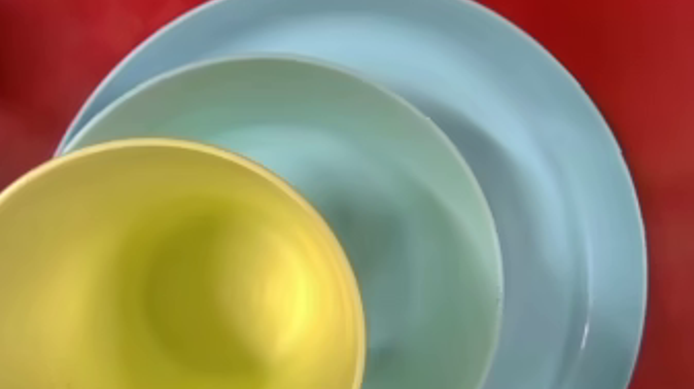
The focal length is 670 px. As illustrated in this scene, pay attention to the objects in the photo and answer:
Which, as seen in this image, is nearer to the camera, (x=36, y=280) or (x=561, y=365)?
(x=36, y=280)

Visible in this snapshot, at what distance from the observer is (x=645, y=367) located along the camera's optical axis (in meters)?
0.23

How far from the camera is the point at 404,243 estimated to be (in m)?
0.21

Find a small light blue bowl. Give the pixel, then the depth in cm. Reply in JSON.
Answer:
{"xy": [410, 215], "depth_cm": 20.4}

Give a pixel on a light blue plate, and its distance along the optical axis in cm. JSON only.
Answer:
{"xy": [563, 235], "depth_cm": 21.6}

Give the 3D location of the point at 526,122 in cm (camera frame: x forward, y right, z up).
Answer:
(21.4, 5.9, 2.4)

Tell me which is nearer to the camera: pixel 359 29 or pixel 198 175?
pixel 198 175

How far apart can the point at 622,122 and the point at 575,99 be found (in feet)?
0.12

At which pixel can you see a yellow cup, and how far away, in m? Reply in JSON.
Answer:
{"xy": [141, 336], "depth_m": 0.186}

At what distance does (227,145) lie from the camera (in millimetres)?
205

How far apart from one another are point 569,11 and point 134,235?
0.16 meters

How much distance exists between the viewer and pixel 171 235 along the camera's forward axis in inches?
7.45

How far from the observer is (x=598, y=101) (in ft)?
0.76

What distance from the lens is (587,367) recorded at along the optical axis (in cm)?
20.9

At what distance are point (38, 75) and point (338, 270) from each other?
0.14 m

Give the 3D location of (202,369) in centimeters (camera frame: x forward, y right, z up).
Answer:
(19.1, -3.9, -4.9)

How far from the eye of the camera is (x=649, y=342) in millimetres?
228

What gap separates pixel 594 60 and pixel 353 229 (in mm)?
106

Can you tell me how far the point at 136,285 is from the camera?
0.19 meters

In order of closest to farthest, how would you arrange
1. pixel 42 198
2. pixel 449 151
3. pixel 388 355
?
pixel 42 198, pixel 449 151, pixel 388 355
